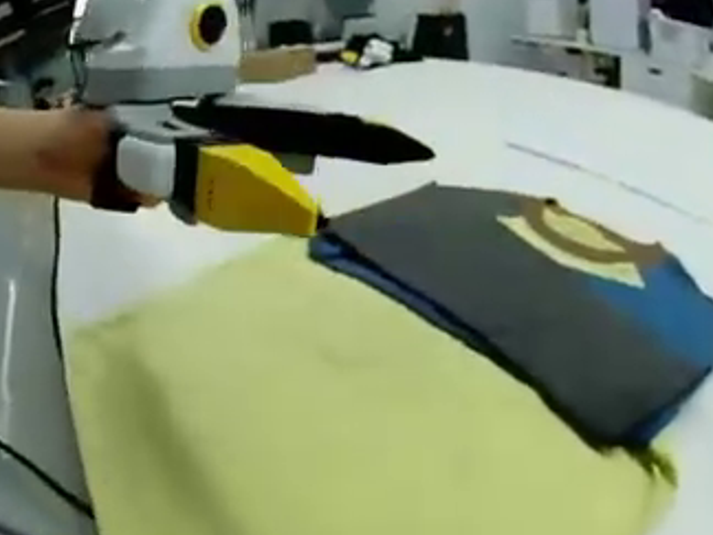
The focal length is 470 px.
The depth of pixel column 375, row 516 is 18.2 cm.
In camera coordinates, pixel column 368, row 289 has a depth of 33.6 cm.
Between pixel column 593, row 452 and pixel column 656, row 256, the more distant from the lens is pixel column 656, row 256.
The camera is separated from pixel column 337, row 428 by 22.8 cm.
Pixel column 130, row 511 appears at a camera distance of 19.6 cm.
